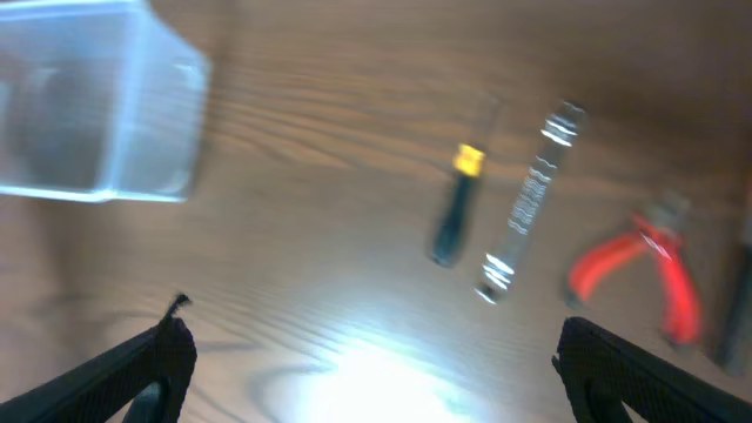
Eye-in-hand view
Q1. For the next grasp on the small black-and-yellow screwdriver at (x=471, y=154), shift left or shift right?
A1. right

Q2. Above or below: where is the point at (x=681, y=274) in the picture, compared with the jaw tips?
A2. above

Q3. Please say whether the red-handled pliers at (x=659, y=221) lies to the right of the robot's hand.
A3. yes

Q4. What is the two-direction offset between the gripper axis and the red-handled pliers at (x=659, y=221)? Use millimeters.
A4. right 209 mm; down 51 mm

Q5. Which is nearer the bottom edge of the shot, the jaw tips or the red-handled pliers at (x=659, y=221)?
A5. the jaw tips

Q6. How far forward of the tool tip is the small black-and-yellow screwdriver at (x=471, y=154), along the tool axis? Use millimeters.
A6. 241 mm

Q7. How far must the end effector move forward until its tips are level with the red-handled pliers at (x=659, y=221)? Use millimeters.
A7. 178 mm

